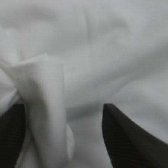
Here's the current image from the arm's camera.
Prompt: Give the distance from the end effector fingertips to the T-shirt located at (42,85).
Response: 1.0 in

